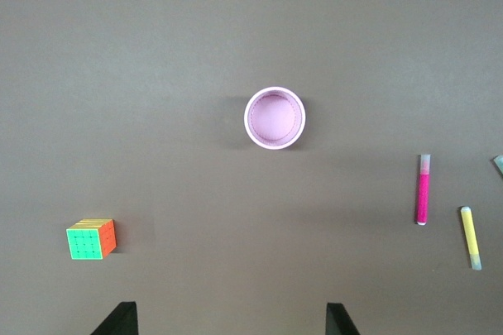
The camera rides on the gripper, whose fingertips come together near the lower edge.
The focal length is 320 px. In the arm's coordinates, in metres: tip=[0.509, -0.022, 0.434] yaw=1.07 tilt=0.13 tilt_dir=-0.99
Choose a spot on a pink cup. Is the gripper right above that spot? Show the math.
Pink cup: pixel (275, 118)
Where the gripper would land: (261, 186)
Offset right in the picture ≈ 0.025 m
Offset up in the picture ≈ 0.122 m
Picture right, in the arm's axes = (cos(yaw), sin(yaw)) = (cos(1.07), sin(1.07)) = (0.480, 0.877)
Picture up, in the arm's axes = (-sin(yaw), cos(yaw)) = (-0.877, 0.480)
Move = offset right * picture right + offset up * picture up = 0.025 * (0.480, 0.877) + 0.122 * (-0.877, 0.480) = (-0.095, 0.080) m
Target = tip + move = (0.509, -0.022) + (-0.095, 0.080) = (0.414, 0.058) m
Length of the move = sqrt((-0.095)^2 + 0.080^2) = 0.124 m
Lined up (within 0.02 m)? 0.124 >= 0.02, so no
